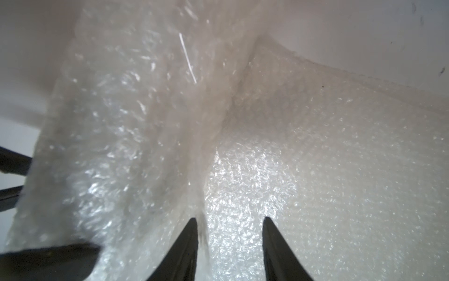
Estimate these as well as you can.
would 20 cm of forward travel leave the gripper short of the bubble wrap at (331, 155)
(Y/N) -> N
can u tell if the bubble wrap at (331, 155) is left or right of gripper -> right
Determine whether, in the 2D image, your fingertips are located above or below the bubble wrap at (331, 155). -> below
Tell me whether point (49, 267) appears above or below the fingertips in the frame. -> below
